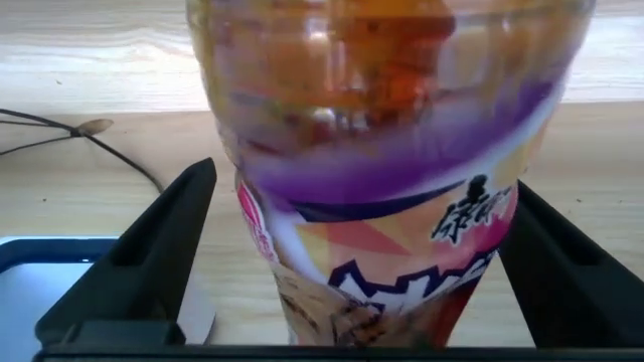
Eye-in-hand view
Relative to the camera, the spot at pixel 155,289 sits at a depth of 0.076m.
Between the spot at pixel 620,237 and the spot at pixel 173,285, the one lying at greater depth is the spot at pixel 620,237.
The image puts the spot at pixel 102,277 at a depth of 0.071m.
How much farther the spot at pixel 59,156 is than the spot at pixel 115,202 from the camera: 0.077m.
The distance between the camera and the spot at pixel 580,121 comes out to 0.332m.
